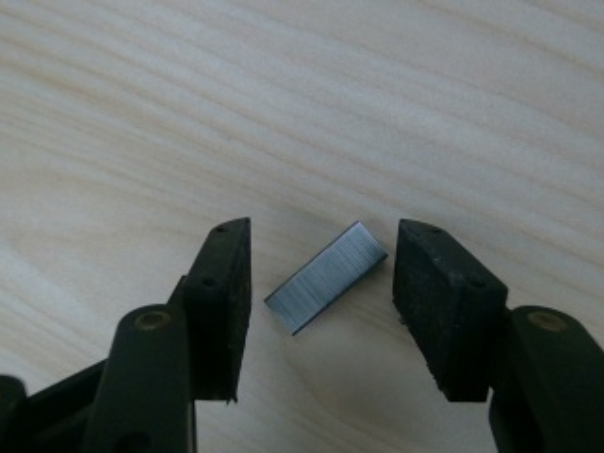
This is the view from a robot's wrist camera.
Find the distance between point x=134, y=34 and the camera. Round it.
Around 5 inches.
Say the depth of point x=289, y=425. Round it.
It's about 5 inches away.
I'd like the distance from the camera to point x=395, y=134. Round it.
Somewhere near 5 inches.
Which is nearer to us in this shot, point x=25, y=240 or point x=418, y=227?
Pretty sure it's point x=418, y=227.
